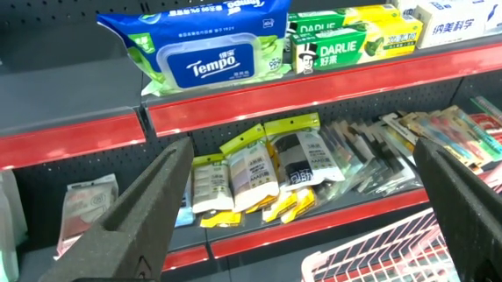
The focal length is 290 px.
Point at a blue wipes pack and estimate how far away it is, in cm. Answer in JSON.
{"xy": [207, 45], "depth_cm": 29.1}
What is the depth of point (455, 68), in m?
0.42
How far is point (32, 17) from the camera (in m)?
0.50
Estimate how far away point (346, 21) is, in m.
0.40
